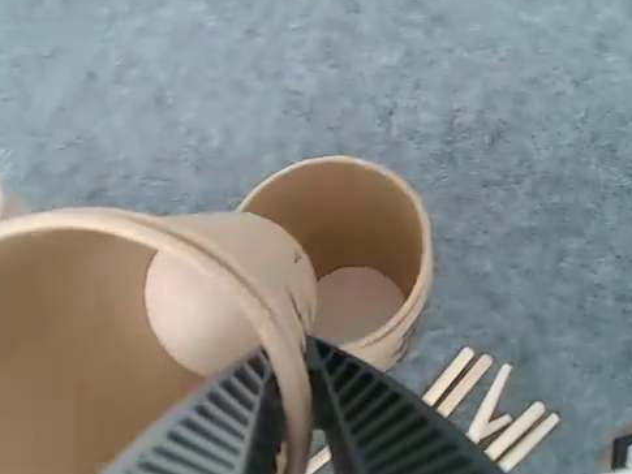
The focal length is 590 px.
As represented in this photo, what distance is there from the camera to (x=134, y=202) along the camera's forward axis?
14.26 inches

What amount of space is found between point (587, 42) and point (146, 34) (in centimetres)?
28.8

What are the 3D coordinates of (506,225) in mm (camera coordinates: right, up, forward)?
(99, 6, 301)

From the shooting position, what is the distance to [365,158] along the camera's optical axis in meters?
0.338

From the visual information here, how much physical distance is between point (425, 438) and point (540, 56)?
0.304m

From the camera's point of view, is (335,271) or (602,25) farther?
(602,25)

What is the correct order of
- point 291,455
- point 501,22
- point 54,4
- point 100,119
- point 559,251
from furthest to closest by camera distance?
1. point 54,4
2. point 100,119
3. point 501,22
4. point 559,251
5. point 291,455

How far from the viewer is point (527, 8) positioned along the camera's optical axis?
356 mm

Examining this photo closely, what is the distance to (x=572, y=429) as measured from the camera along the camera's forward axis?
254 millimetres

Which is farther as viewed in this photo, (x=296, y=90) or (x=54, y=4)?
(x=54, y=4)

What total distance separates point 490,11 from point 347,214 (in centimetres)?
19.3

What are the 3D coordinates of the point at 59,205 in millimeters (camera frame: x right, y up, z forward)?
(-159, 20, 375)

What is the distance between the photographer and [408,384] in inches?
10.97

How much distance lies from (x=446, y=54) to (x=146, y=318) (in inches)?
10.22

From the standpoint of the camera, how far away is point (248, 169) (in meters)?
0.353

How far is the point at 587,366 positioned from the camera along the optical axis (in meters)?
0.263

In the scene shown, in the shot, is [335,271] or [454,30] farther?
[454,30]

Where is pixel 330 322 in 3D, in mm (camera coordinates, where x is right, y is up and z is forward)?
(7, -42, 289)

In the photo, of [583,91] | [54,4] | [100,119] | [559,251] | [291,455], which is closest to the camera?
[291,455]

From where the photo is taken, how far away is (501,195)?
12.16 inches

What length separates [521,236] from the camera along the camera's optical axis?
297mm

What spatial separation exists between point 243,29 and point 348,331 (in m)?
0.229

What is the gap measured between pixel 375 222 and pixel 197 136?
0.168 meters
